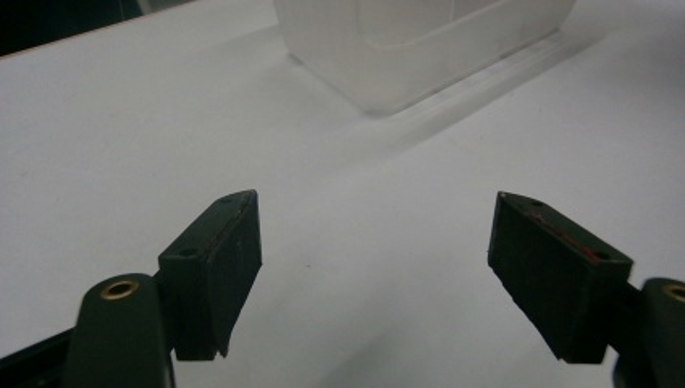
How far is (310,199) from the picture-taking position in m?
0.23

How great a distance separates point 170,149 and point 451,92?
23.3 cm

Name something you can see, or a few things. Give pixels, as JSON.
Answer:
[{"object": "tub", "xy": [420, 44]}]

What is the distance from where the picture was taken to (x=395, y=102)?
28.5cm

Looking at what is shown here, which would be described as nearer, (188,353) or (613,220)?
(188,353)

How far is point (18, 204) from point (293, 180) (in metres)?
0.16

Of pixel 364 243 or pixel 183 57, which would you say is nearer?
pixel 364 243

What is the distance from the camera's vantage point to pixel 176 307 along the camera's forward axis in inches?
2.63

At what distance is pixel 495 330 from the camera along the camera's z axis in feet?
0.59

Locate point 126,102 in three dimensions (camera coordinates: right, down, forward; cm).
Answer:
(-18.4, -7.8, 29.7)

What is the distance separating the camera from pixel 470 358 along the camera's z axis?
0.17 meters

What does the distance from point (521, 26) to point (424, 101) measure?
0.12 metres

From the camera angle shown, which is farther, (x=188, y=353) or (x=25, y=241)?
(x=25, y=241)

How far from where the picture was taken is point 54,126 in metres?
0.26

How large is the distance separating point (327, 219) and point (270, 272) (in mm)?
49

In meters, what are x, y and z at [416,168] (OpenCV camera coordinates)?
(0.052, -0.018, 0.250)

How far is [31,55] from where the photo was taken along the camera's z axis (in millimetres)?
332

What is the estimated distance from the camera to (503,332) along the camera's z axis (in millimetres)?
178
